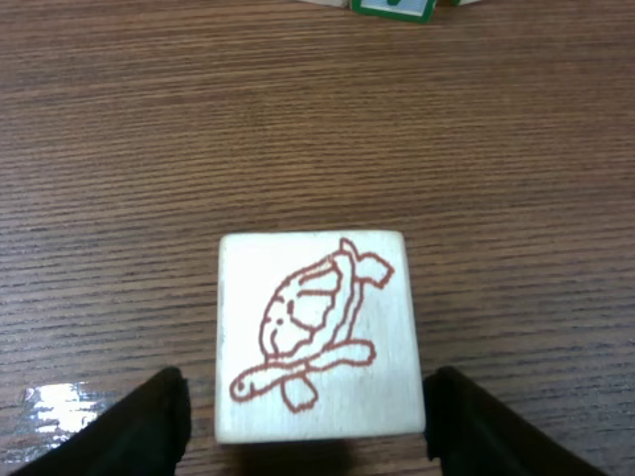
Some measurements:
<question>Guess how far pixel (548, 352) is from the lens. Answer in a sentence.</question>
<answer>Pixel (548, 352) sits about 12.4cm away.</answer>
<question>Guess how far pixel (451, 131) is from the lens. Answer in a sentence.</question>
<answer>Pixel (451, 131) sits about 14.7cm away.</answer>
<question>Guess how far pixel (520, 214) is from the lens. Answer in a sentence.</question>
<answer>Pixel (520, 214) sits about 13.8cm away.</answer>
<question>Guess how far pixel (540, 238) is from the lens. Answer in a sentence.</question>
<answer>Pixel (540, 238) sits about 13.6cm away.</answer>
<question>Guess how far pixel (45, 189) is from the lens. Answer in a sentence.</question>
<answer>Pixel (45, 189) sits about 13.2cm away.</answer>
<question>Guess how far pixel (131, 58) is from the lens. Answer in a sentence.</question>
<answer>Pixel (131, 58) sits about 14.9cm away.</answer>
